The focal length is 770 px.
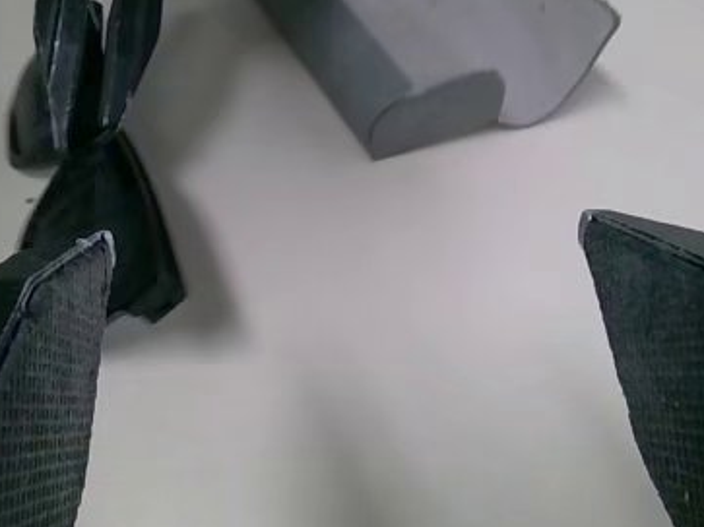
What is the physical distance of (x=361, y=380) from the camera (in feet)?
0.701

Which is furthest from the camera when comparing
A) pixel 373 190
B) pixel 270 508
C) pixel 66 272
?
pixel 373 190

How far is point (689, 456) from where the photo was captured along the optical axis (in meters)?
0.083

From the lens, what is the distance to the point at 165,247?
206 millimetres

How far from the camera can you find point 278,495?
0.617ft

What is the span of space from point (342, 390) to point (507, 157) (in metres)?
0.123

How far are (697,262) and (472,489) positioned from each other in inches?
5.10

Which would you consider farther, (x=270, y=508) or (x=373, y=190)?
(x=373, y=190)

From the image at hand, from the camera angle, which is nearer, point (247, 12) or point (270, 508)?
point (270, 508)

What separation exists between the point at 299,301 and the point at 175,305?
41mm

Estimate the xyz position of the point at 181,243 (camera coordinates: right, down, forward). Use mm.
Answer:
(-53, -6, 234)

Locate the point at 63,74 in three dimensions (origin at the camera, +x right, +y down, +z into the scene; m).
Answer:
(-0.086, -0.056, 0.217)

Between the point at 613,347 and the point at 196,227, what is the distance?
0.162 metres

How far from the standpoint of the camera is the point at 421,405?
21.1cm

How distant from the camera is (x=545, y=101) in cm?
31.0

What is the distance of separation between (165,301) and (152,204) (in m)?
0.031

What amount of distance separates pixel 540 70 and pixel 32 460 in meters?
0.289

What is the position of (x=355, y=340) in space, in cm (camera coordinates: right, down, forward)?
(0.1, 2.2, 22.2)

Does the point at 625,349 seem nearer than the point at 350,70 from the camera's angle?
Yes

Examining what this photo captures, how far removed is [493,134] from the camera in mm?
296

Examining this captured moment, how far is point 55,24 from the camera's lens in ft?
0.714

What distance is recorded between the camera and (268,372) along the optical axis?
210 mm

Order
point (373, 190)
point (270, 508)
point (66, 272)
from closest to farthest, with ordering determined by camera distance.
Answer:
point (66, 272)
point (270, 508)
point (373, 190)
